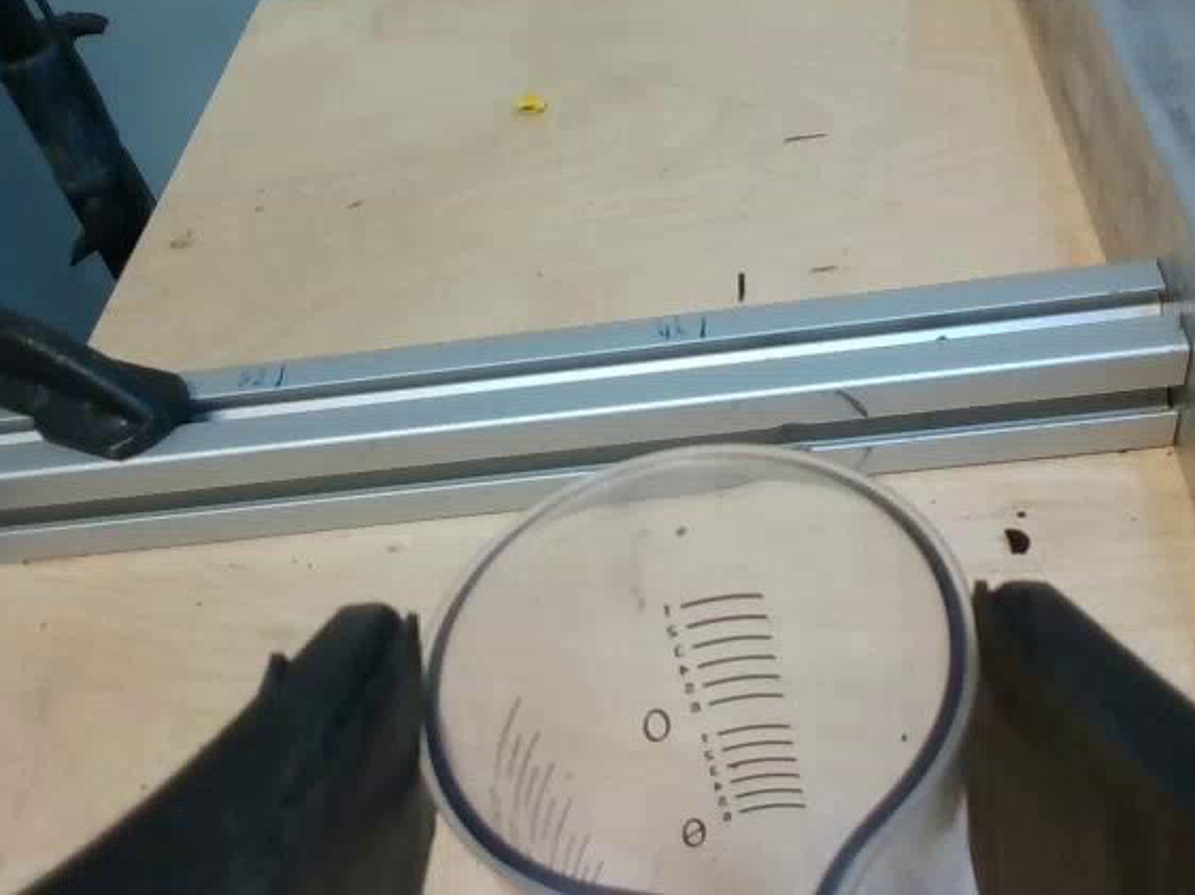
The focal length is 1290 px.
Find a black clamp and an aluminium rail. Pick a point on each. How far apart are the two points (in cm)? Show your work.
Black clamp: at (66, 385), depth ~ 28.7 cm
Aluminium rail: at (649, 385), depth ~ 28.0 cm
Gap across the image ~ 12.9 cm
Depth gap = 28.7 - 28.0 = 0.7 cm
Distance = sqrt(gap across the image**2 + depth gap**2) = sqrt(12.9**2 + 0.7**2) = 12.9 cm
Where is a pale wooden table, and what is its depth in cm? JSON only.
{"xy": [587, 152], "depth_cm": 39.7}
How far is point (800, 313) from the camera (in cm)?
28.7
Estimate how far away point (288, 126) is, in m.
0.436
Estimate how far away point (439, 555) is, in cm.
29.2
